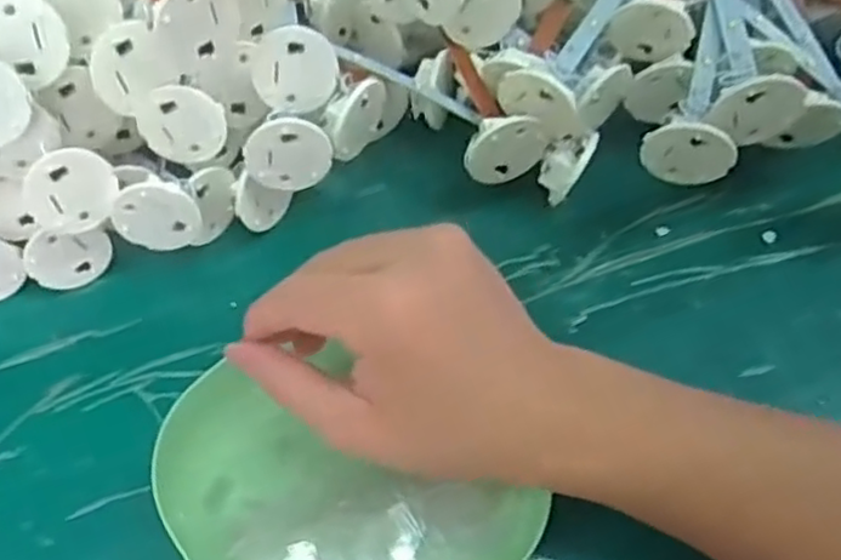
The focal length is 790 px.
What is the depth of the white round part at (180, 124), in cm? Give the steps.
Edge pixels: (136, 123), (227, 123)
Real span ≈ 4.1 cm
Apparent span = 227 − 136 = 91 px
Depth = focal length × real span / apparent span = 790 × 4.1 / 91 = 35.6 cm
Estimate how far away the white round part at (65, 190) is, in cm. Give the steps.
Edge pixels: (22, 189), (119, 189)
Real span ≈ 4.1 cm
Apparent span = 119 − 22 = 97 px
Depth = focal length × real span / apparent span = 790 × 4.1 / 97 = 33.4 cm
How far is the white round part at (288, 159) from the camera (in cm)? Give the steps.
Edge pixels: (242, 154), (333, 154)
Real span ≈ 4.1 cm
Apparent span = 333 − 242 = 91 px
Depth = focal length × real span / apparent span = 790 × 4.1 / 91 = 35.6 cm
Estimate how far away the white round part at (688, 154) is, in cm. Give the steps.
Edge pixels: (639, 150), (737, 160)
Real span ≈ 4.4 cm
Apparent span = √((737 − 639)² + (160 − 150)²) = 99 px
Depth = focal length × real span / apparent span = 790 × 4.4 / 99 = 35.1 cm
